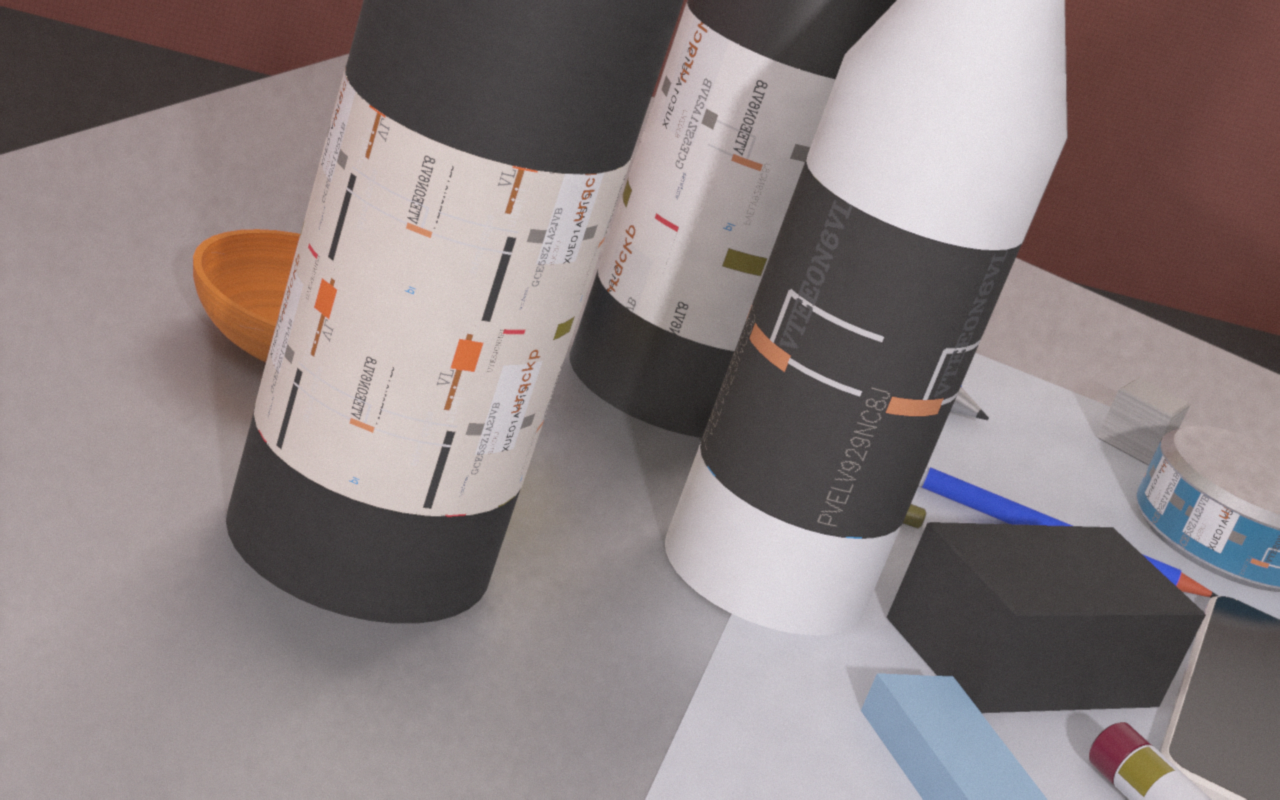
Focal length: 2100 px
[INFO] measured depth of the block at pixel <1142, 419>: 37.5 inches
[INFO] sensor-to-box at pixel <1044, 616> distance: 27.5 inches
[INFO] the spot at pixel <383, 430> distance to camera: 24.3 inches
